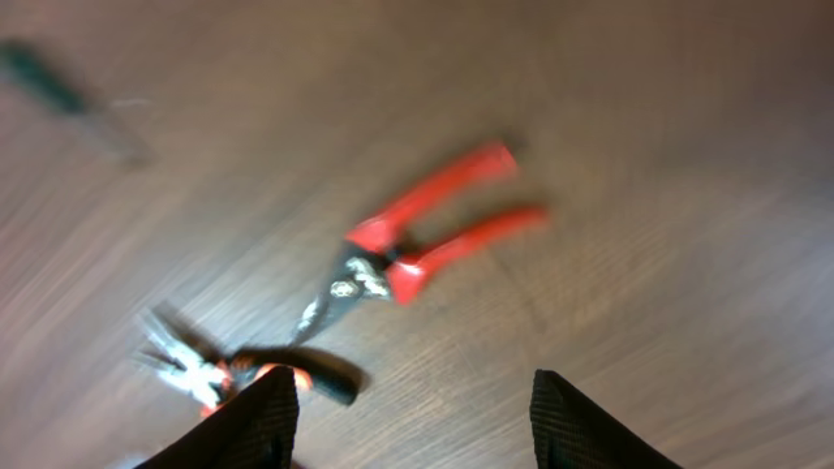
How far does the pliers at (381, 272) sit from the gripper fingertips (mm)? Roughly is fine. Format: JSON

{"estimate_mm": 160}

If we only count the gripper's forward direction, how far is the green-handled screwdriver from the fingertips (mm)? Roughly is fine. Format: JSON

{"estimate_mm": 251}

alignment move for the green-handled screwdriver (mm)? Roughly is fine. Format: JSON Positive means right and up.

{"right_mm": -281, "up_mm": 52}

